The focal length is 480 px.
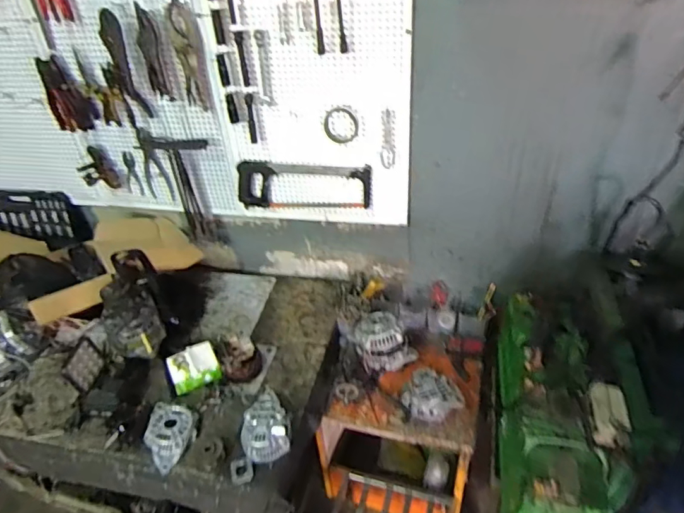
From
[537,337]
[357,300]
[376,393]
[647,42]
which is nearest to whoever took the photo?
[647,42]

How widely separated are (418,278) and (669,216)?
68.5 centimetres

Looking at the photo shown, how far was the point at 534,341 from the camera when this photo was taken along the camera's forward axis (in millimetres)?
1207

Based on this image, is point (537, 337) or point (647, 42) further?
point (537, 337)

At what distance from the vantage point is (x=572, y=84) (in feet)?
3.532

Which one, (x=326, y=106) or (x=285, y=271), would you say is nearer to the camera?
(x=326, y=106)

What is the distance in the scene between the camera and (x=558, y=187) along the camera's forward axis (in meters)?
1.229

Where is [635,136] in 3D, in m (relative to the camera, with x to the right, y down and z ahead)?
(0.683, -0.280, 1.111)

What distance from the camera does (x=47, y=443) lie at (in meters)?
1.170

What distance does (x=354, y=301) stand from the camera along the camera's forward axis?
58.22 inches

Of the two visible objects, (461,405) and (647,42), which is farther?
(461,405)

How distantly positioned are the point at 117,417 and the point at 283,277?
2.246 ft

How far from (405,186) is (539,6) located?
20.37 inches

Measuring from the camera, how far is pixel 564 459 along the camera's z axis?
3.321 ft

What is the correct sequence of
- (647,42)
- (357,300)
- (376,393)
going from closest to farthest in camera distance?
(647,42) → (376,393) → (357,300)

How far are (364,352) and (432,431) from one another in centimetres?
27.9

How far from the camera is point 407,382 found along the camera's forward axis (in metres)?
1.298

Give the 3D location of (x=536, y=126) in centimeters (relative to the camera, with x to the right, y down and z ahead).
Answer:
(46.9, -31.5, 115.0)

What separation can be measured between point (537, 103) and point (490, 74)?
0.430 feet

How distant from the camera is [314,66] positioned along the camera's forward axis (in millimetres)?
1148

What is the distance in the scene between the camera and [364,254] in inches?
60.61

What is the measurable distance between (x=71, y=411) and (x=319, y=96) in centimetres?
104.6

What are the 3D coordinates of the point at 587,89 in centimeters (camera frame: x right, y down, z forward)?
(55.2, -37.6, 107.3)
